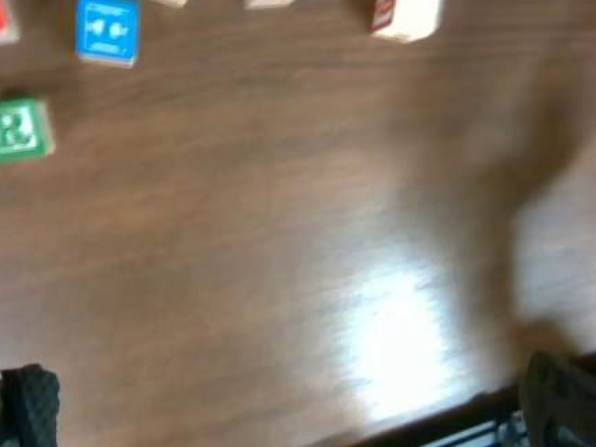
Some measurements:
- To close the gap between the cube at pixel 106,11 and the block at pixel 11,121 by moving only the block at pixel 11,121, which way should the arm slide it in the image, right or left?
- Right.
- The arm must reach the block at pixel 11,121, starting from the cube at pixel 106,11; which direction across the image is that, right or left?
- Left.
